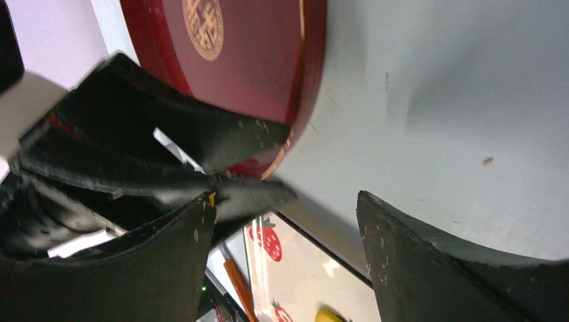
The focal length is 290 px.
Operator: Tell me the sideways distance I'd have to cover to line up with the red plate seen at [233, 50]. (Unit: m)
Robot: For the red plate seen at [233, 50]: 0.043 m left.
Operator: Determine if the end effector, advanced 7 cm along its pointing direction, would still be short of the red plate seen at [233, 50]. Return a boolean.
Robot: True
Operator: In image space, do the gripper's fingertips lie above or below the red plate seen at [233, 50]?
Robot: The gripper's fingertips appear below the red plate seen at [233, 50] in the image.
